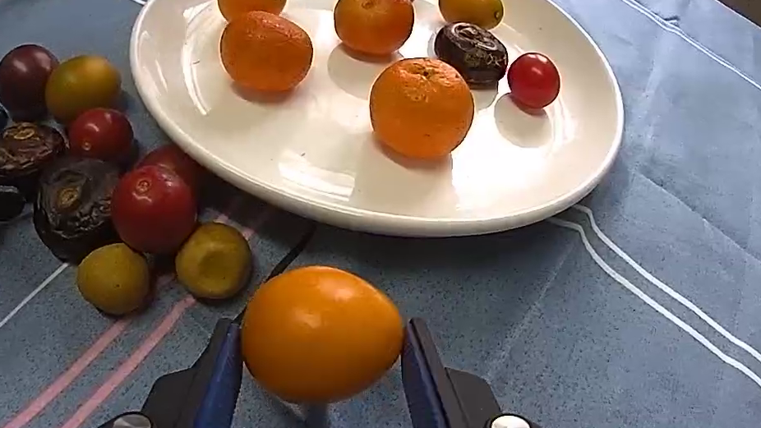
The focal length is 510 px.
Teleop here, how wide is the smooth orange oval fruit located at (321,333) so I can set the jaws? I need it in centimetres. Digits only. 3.8
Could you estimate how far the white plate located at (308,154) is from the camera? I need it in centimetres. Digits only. 22.2
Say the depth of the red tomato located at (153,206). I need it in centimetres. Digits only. 16.3
